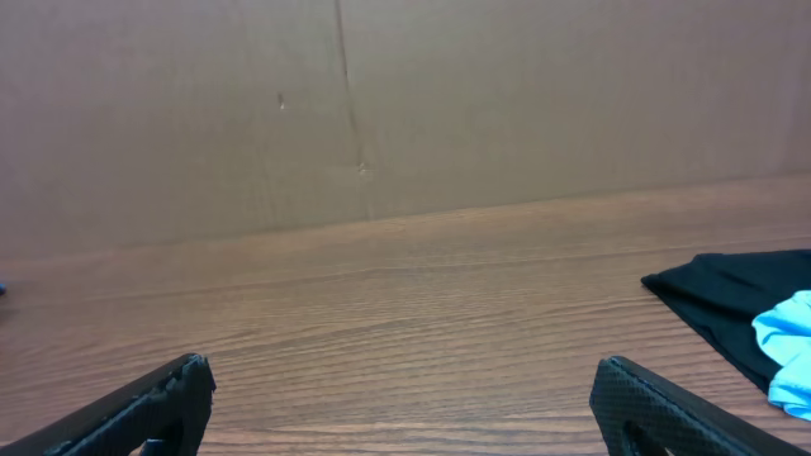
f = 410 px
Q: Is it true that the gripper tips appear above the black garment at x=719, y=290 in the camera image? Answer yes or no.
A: No.
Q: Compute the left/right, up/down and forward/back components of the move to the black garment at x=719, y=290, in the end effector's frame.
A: Right by 28.2 cm, down by 13.2 cm, forward by 23.7 cm.
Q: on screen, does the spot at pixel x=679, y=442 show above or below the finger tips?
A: Below.
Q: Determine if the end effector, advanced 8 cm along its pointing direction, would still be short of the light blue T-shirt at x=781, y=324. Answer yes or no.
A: Yes.
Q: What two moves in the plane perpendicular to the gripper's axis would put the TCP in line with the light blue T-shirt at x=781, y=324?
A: Right by 29.0 cm, down by 12.8 cm.
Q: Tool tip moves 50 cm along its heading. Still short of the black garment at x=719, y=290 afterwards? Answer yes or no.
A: No.
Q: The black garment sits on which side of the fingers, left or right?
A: Right.
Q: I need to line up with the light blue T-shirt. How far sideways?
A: Right by 29.0 cm.
